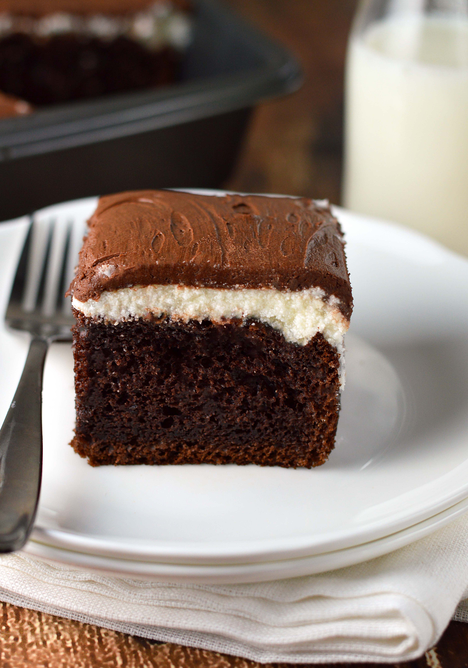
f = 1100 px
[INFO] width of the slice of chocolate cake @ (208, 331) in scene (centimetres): 7.7
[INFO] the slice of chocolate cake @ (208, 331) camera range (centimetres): 26.5
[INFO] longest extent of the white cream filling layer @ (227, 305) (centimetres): 6.6
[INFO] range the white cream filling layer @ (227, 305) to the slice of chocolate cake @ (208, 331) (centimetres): 0.8
